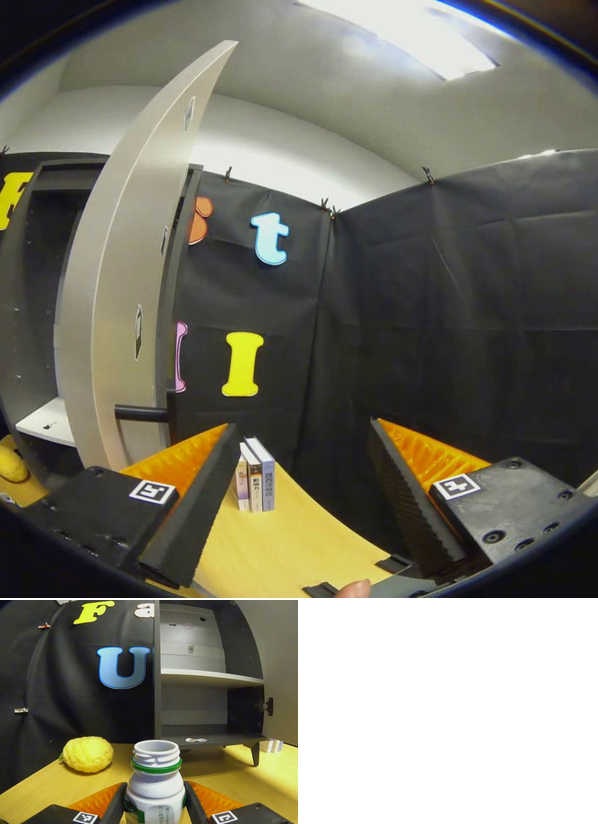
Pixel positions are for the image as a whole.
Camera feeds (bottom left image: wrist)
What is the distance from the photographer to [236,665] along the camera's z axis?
500 mm

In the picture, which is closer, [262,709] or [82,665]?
[262,709]

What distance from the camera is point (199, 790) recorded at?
0.342 ft

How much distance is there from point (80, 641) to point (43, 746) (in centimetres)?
80.9

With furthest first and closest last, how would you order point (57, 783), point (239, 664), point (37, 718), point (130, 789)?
point (37, 718) > point (239, 664) > point (57, 783) > point (130, 789)

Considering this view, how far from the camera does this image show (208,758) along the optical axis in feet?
1.531

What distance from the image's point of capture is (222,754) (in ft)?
1.624

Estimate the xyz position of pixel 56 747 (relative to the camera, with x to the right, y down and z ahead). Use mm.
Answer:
(-604, 249, 724)

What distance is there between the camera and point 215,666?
1.966 feet

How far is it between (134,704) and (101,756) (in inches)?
16.21

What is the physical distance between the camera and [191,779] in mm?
340

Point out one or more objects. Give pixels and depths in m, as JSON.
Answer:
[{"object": "pale wooden bench", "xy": [51, 786], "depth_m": 0.271}, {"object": "bumpy yellow lemon-like fruit", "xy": [88, 754], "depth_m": 0.380}, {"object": "dark grey cabinet", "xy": [181, 739], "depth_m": 0.358}]

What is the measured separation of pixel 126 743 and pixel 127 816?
67.5cm

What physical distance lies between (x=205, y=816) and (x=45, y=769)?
1.760 feet

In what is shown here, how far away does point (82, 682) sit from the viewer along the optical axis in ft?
2.379

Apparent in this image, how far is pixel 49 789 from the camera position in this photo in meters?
0.254

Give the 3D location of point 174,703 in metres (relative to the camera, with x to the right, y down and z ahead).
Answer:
(0.109, -0.043, 0.578)

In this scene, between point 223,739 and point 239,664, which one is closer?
point 223,739
